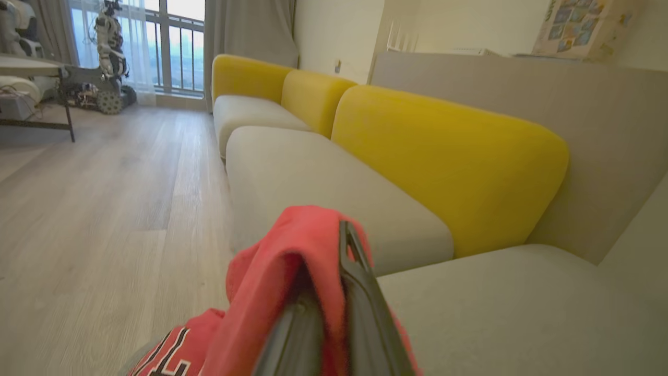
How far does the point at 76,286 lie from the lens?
0.744 metres

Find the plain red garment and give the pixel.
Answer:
(272, 277)

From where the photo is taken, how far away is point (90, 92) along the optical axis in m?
2.283

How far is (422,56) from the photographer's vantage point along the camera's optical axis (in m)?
1.374

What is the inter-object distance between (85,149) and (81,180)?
0.500 m

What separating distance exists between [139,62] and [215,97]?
1.080 m

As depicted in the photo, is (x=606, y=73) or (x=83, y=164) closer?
(x=606, y=73)

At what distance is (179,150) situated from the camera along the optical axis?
1842mm

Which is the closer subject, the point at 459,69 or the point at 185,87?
the point at 459,69

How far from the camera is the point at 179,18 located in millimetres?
2832

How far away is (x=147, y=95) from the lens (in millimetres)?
2854

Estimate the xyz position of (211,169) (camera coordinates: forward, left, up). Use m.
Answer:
(1.637, 0.774, 0.115)

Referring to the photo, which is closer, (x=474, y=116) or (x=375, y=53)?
(x=474, y=116)

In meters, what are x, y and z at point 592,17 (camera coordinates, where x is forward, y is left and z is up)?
(0.878, -0.929, 0.613)

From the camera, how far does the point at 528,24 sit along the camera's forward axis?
1189 millimetres

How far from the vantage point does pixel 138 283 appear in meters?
0.795

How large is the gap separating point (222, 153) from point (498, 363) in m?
1.599

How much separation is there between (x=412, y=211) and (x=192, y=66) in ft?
10.977
